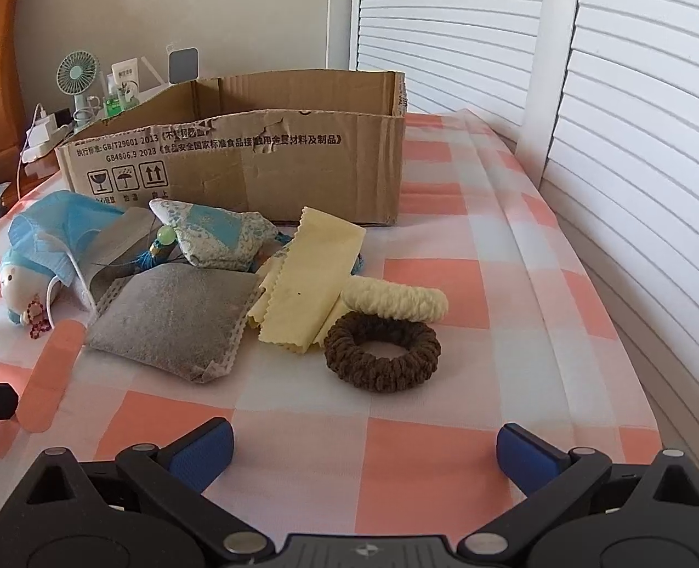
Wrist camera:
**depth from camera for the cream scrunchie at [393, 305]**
167 mm

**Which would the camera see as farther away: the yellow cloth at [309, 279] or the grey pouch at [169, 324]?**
the yellow cloth

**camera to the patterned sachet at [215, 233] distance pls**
200 mm

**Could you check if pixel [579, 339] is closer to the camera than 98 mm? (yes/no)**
no

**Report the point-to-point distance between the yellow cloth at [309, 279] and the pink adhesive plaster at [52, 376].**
143 mm

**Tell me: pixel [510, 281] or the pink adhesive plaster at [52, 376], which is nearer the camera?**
the pink adhesive plaster at [52, 376]

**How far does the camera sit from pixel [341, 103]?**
447 mm

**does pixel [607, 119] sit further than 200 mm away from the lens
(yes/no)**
yes

